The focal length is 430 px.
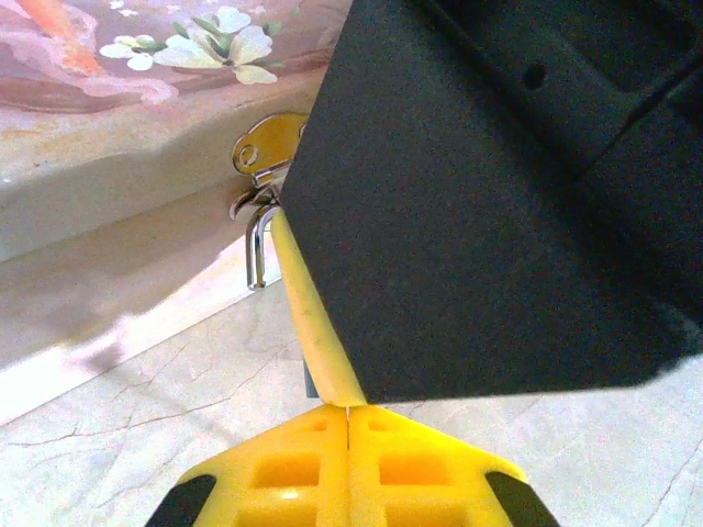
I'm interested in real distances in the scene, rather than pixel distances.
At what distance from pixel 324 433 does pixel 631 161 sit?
0.062m

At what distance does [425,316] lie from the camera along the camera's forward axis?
50 mm

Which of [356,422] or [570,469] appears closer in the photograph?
[356,422]

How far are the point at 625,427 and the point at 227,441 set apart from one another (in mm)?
139

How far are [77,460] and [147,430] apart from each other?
0.019 metres

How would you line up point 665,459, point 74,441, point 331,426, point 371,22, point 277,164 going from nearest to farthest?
point 371,22, point 331,426, point 277,164, point 74,441, point 665,459

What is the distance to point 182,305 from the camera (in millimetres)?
131

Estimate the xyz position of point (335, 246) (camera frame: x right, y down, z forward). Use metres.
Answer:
(-0.001, -0.003, 0.061)

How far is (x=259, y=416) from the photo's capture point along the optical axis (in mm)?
136

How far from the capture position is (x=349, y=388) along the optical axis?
5.8cm

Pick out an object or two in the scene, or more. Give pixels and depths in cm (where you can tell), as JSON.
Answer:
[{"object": "tin", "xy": [132, 66]}, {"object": "tiny brass-gold metal padlock", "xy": [256, 235], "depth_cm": 11.4}, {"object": "clasp", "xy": [270, 137]}]

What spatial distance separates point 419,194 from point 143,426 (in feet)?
0.395

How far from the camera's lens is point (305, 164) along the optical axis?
0.217ft

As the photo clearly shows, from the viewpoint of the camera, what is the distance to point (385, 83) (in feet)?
0.174

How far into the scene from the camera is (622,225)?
3.9 centimetres

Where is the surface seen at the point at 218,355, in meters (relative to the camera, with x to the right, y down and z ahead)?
(-0.043, 0.030, 0.144)

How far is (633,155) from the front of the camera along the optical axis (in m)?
0.038

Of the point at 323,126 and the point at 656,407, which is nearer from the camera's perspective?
the point at 323,126
